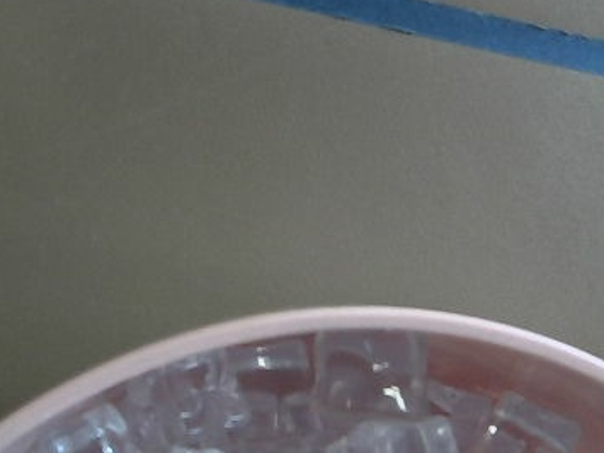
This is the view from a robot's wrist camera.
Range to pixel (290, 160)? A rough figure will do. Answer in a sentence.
The camera is separated from pixel (290, 160) by 23 cm.

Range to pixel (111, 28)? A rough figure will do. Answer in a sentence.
The camera is separated from pixel (111, 28) by 22 cm.

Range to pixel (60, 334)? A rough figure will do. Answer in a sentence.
The camera is separated from pixel (60, 334) by 22 cm.

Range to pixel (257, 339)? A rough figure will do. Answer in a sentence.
The camera is separated from pixel (257, 339) by 13 cm.

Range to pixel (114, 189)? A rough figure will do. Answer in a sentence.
The camera is separated from pixel (114, 189) by 22 cm.

